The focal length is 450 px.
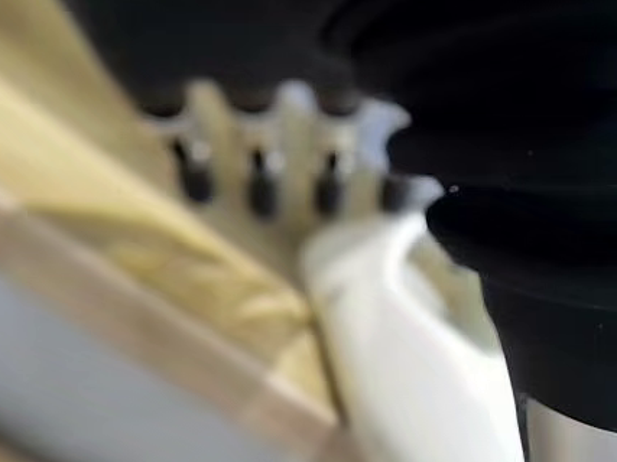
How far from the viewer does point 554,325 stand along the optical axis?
81mm

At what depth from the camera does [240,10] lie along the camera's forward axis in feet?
0.28

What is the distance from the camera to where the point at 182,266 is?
7.25 inches

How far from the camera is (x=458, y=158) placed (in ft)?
0.23

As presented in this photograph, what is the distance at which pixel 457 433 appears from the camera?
17.7 cm

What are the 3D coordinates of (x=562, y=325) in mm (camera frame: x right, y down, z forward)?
(46, 17, 80)

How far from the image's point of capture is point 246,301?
0.20 m

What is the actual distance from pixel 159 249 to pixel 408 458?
0.437 feet

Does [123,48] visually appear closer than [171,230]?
Yes

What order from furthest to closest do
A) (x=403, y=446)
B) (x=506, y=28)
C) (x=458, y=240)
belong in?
(x=403, y=446), (x=458, y=240), (x=506, y=28)

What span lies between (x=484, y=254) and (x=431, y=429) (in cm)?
13.1

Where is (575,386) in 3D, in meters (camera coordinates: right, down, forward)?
(0.051, 0.030, 0.083)

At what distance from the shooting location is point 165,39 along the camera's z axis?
93mm

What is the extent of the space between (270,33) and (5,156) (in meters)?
0.12

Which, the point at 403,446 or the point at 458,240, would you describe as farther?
the point at 403,446

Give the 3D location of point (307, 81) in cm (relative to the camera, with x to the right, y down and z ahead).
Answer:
(0.0, -3.2, 10.4)

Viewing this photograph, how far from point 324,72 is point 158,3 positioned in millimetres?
33

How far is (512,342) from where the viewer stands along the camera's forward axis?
3.54 inches

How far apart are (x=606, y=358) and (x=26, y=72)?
0.24m

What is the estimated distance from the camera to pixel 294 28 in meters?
0.09

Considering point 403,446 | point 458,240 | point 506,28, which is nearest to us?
point 506,28

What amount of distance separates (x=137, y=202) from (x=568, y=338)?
15.6 centimetres

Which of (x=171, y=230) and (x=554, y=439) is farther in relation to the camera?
(x=171, y=230)
